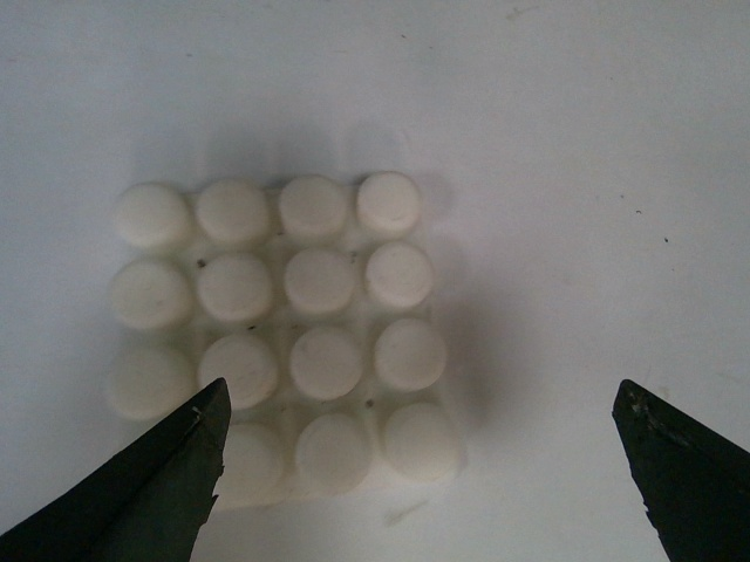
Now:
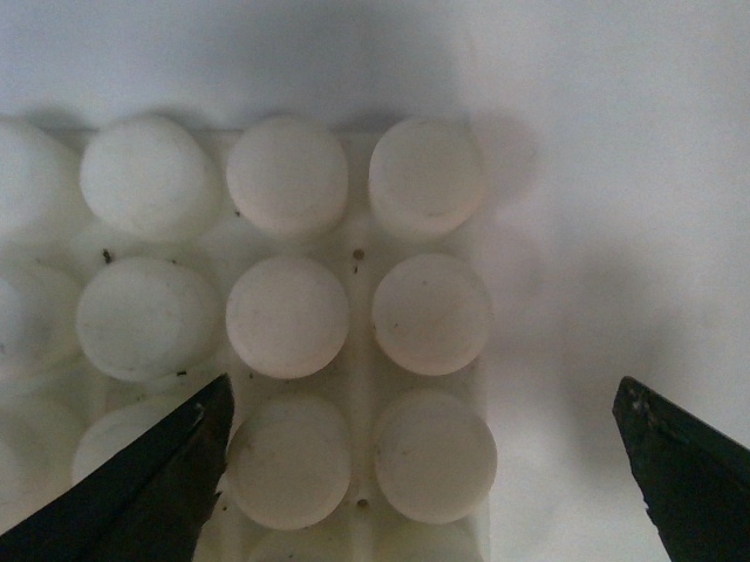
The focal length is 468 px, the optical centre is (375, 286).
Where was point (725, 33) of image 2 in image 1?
[550, 122]
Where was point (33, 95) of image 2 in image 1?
[146, 177]
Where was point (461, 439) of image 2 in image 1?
[424, 337]
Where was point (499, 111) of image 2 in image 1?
[428, 170]
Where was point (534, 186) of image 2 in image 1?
[454, 210]
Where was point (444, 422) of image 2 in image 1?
[413, 329]
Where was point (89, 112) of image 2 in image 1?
[181, 185]
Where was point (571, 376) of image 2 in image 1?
[490, 317]
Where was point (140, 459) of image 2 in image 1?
on the gripper
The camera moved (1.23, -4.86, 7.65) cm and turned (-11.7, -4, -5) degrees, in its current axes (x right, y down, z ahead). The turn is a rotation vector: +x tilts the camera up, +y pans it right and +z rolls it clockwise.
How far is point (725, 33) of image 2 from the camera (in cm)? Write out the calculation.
Match in image 1: (550, 122)
Lens distortion: small
With the camera's turn undone = (550, 122) rotated by (11.7, 4, 5) degrees = (628, 18)
Disparity in x = 628 - 725 = -97 px
Pixels from centre = 628 - 375 = 253 px
Depth = (focal length * move right - pixels from centre * move ahead) / disparity = (468 * 1.23 - 253 * 7.65) / (-97) = (575.64 - 1935.45) / (-97) = -1359.81 / (-97) = 14.0 cm
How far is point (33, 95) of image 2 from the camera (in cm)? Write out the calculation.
Match in image 1: (146, 177)
Lens distortion: small
With the camera's turn undone = (146, 177) rotated by (11.7, 4, 5) degrees = (185, 55)
Disparity in x = 185 - 33 = 152 px
Pixels from centre = 185 - 375 = -190 px
Depth = (focal length * move right - pixels from centre * move ahead) / disparity = (468 * 1.23 - (-190) * 7.65) / 152 = (575.64 - (-1453.5)) / 152 = 2029.14 / 152 = 13.3 cm
